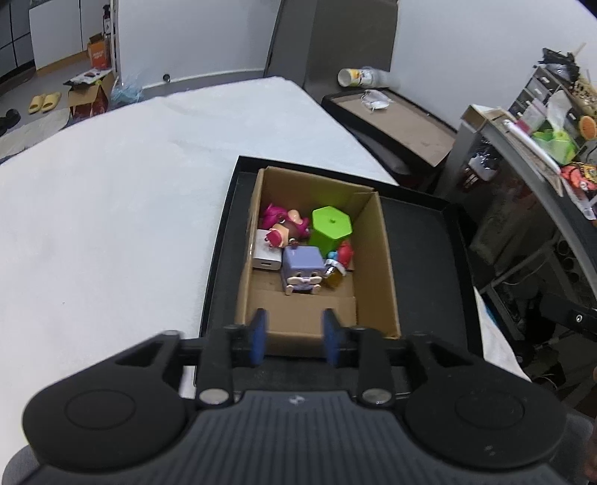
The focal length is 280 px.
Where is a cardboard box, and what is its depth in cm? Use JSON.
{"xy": [363, 300], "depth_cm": 33.5}
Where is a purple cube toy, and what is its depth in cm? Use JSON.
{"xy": [303, 268], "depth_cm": 31.9}
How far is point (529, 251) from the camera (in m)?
0.596
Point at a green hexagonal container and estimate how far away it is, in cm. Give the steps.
Position in the image: (332, 226)
Opposite edges: (311, 213), (340, 242)
Span in pixels = √((340 − 311)² + (242 − 213)²) = 41 px
Physical span ≈ 5.3 cm
Distance from the camera = focal length × physical span ÷ span in pixels = 280 × 5.3 ÷ 41 = 36.2 cm
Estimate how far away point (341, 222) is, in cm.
36.4
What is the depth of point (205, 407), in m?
0.055
